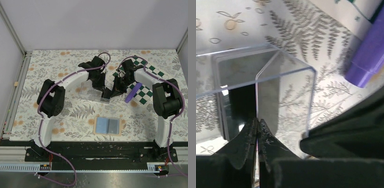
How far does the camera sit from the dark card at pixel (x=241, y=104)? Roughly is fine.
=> about 183 millimeters
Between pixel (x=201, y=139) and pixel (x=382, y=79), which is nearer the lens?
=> pixel (x=201, y=139)
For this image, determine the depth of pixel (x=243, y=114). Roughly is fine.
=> about 189 millimeters
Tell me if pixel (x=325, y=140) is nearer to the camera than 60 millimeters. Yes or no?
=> no
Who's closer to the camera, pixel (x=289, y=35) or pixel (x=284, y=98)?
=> pixel (x=289, y=35)
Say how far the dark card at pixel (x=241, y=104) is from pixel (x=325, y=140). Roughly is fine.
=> about 79 millimeters
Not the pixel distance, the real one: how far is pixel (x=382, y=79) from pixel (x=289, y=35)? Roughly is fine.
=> about 178 millimeters
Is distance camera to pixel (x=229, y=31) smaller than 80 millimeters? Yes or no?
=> no
